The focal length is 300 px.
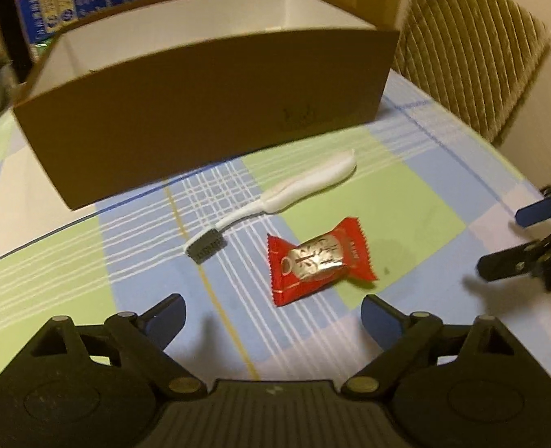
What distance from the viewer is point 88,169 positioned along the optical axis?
220 millimetres

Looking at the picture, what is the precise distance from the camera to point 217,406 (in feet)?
0.182

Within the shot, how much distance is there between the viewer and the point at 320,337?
0.631 feet

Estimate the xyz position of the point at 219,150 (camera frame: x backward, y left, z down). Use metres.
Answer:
(-0.275, 0.052, -0.069)

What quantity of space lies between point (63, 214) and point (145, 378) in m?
0.251

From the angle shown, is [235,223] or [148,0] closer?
[235,223]

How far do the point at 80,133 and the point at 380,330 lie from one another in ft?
0.776

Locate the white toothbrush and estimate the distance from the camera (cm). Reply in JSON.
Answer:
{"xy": [280, 199], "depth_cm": 24.7}

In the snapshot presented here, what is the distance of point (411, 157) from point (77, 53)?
461 millimetres

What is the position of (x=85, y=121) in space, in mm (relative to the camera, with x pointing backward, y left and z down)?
(-185, 142, -77)

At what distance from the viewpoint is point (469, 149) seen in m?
0.325

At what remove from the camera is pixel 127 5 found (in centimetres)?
29.7

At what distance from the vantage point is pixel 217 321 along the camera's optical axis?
19.6 centimetres

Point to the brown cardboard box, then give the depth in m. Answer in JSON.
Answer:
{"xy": [207, 120], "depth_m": 0.241}

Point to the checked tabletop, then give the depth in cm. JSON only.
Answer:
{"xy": [77, 266], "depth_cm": 21.2}

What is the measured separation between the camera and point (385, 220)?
0.832 feet

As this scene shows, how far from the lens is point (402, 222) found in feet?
0.829

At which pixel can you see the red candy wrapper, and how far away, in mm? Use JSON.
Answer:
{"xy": [319, 260], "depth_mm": 195}

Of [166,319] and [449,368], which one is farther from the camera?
[166,319]

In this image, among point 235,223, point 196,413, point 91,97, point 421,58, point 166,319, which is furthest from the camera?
point 421,58

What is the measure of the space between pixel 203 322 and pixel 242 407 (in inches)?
5.83
